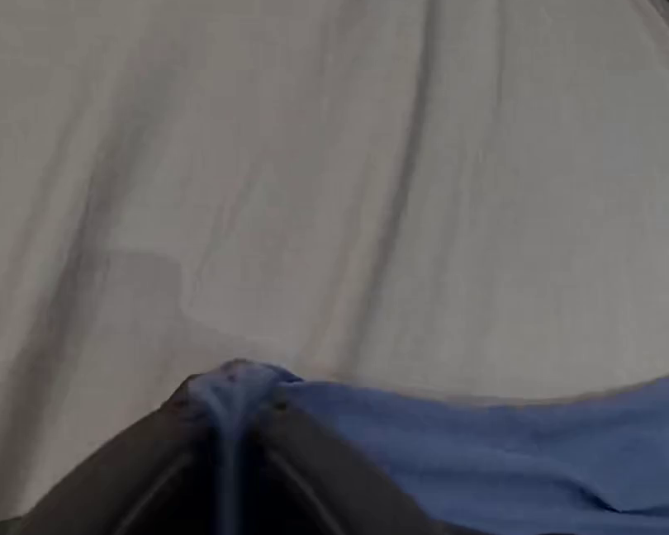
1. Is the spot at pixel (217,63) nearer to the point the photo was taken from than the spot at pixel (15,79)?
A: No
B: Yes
A
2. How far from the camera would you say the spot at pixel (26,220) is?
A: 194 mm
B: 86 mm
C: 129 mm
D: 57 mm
A
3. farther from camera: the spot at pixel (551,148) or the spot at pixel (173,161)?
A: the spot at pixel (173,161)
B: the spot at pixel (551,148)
B
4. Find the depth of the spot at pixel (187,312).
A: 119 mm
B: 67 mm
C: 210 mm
C
